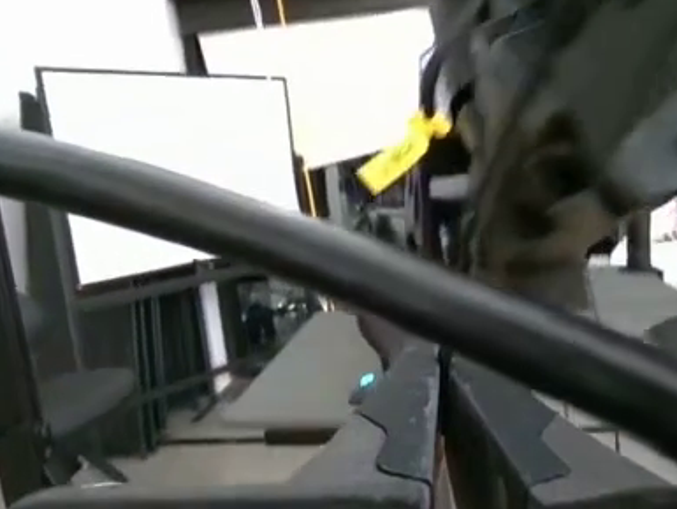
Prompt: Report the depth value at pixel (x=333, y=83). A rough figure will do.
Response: roughly 3.1 m

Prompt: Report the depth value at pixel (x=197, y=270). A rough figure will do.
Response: roughly 3.0 m

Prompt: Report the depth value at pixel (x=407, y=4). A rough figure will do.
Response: roughly 2.9 m

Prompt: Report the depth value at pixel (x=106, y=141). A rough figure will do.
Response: roughly 2.5 m

